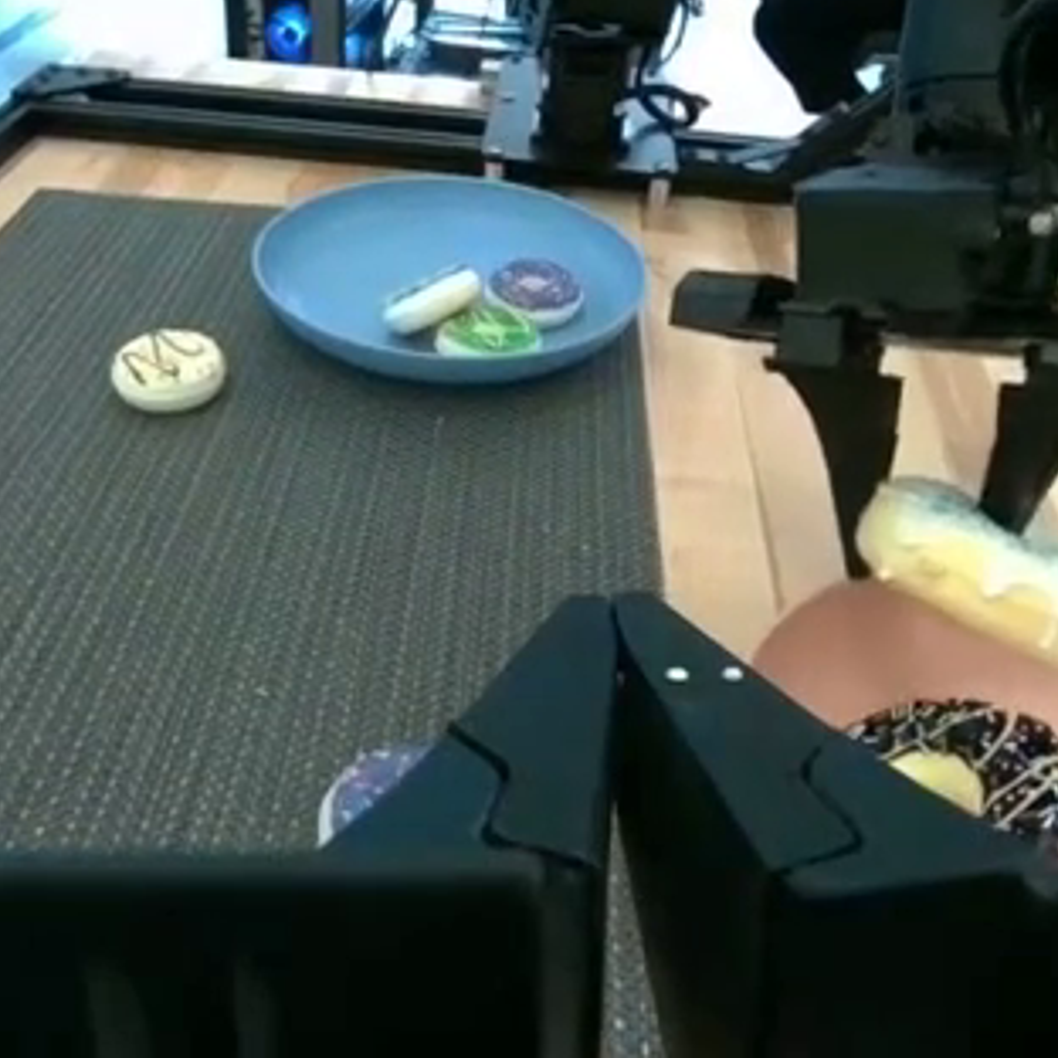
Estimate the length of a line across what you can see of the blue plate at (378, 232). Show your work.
Physical size ≈ 20.0 cm
Edges: (256, 279), (642, 279)
Size in pixels = 642 - 256 = 386 px
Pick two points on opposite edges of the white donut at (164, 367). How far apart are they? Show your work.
Physical size ≈ 5.1 cm
Edges: (110, 371), (225, 371)
Size in pixels = 225 - 110 = 115 px
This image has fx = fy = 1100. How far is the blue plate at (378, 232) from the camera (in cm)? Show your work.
Distance = focal length × physical size / size in pixels = 1100 × 20.0 / 386 = 57.0 cm
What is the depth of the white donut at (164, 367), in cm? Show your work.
Distance = focal length × physical size / size in pixels = 1100 × 5.1 / 115 = 48.8 cm
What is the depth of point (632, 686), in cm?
8.7
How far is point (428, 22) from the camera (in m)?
3.309
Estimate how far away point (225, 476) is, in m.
0.455
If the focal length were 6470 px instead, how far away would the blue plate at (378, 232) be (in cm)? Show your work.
Distance = focal length × physical size / size in pixels = 6470 × 20.0 / 386 = 335.2 cm
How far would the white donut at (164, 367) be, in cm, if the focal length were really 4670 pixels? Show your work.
Distance = focal length × physical size / size in pixels = 4670 × 5.1 / 115 = 207.1 cm
